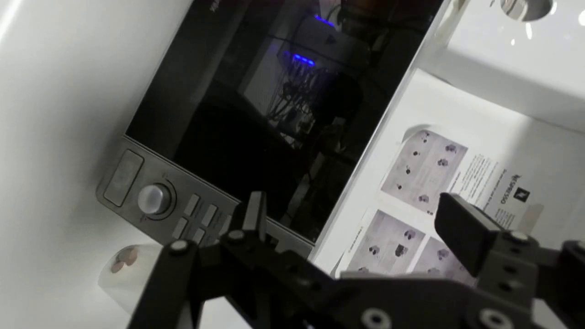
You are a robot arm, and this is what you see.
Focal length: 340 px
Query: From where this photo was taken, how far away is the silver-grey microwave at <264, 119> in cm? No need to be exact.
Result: 31 cm.
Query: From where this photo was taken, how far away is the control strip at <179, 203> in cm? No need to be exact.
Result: About 32 cm from the camera.
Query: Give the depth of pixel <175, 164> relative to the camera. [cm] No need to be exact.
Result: 33 cm, roughly.
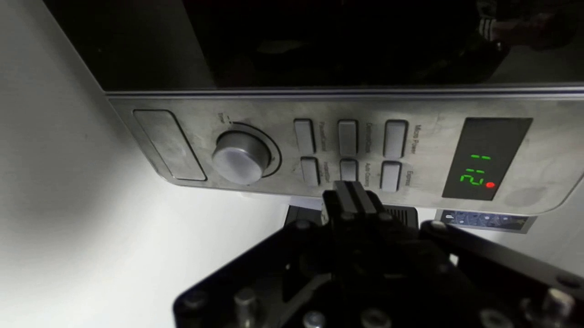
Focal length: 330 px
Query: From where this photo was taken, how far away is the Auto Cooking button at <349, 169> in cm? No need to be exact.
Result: 17 cm.
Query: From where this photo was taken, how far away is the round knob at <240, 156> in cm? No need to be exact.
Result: About 17 cm from the camera.
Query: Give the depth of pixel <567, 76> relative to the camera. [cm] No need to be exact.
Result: 12 cm, roughly.
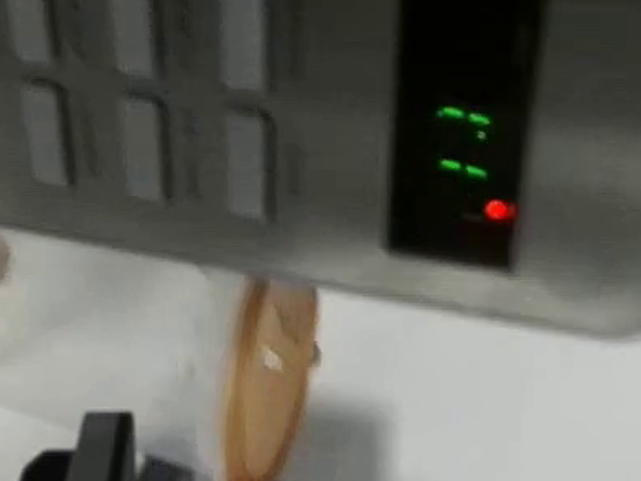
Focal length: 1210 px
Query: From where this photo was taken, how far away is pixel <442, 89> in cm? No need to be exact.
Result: 20 cm.
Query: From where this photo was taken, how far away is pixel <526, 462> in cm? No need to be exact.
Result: About 77 cm from the camera.
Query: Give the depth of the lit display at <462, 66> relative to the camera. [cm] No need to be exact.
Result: 20 cm, roughly.
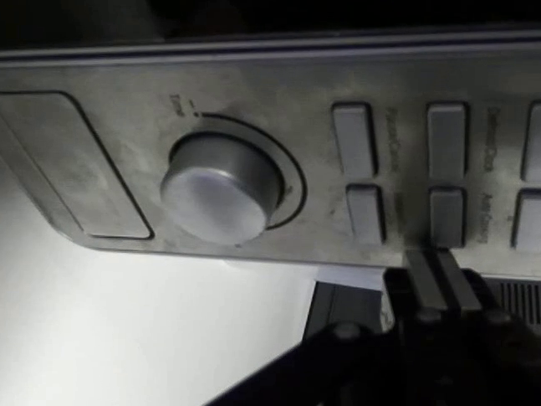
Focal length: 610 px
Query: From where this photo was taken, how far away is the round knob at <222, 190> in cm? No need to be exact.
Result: 15 cm.
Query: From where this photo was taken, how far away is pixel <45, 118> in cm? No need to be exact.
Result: About 16 cm from the camera.
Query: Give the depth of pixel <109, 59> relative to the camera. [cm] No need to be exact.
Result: 14 cm, roughly.
